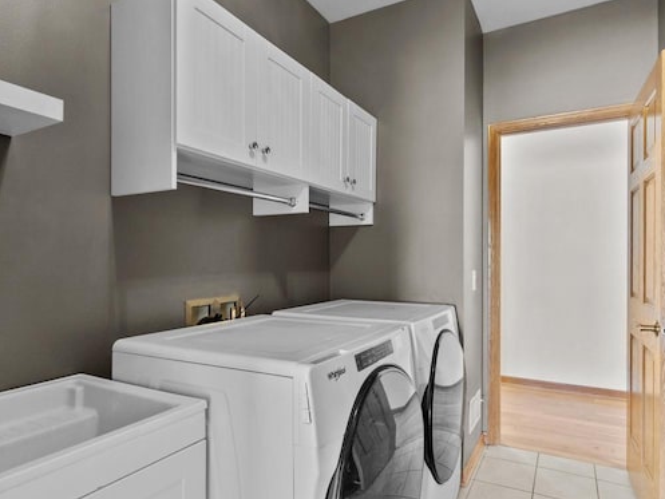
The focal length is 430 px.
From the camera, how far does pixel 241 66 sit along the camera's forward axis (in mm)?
1643

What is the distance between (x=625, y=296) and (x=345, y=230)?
2.78 metres

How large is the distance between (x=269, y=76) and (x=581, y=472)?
8.96 feet

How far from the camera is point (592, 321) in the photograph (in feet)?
12.8

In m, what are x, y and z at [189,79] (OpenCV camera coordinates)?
(-0.45, -0.54, 1.43)

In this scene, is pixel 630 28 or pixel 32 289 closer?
pixel 32 289

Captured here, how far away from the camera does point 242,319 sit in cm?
193

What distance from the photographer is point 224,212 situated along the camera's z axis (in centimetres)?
201

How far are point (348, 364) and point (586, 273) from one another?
11.8ft

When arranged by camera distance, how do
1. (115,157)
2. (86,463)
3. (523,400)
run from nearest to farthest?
(86,463) → (115,157) → (523,400)

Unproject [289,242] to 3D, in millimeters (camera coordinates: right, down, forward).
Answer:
(-235, -35, 2454)

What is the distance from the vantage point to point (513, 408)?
3.54m

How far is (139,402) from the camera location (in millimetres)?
1218

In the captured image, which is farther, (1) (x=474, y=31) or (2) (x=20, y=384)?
(1) (x=474, y=31)

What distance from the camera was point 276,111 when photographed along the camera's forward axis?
71.2 inches

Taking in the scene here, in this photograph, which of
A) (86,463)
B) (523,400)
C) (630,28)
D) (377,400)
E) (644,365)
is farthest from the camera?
(523,400)

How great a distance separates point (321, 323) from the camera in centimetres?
185

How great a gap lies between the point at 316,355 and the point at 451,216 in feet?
5.00

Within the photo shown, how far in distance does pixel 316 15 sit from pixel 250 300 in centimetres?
184

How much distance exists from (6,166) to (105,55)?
53cm

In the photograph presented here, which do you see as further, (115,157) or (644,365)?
(644,365)

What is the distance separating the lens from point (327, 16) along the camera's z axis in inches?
112

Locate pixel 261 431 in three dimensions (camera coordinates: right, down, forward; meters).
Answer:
(-0.18, 0.47, 1.11)
